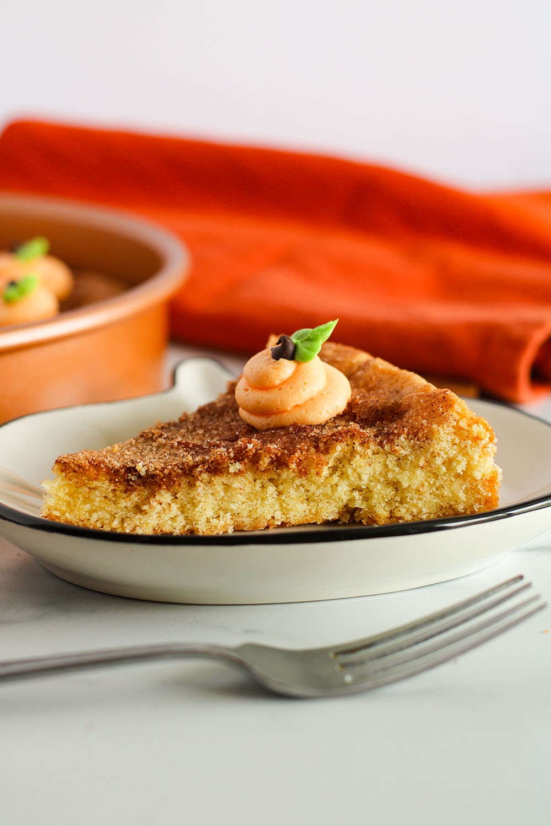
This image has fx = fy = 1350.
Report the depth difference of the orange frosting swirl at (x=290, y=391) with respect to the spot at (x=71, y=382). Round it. -7 cm
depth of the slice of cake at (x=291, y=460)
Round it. 31 cm
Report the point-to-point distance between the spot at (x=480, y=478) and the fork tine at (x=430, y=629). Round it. 4 cm
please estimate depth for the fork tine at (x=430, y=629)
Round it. 29 cm
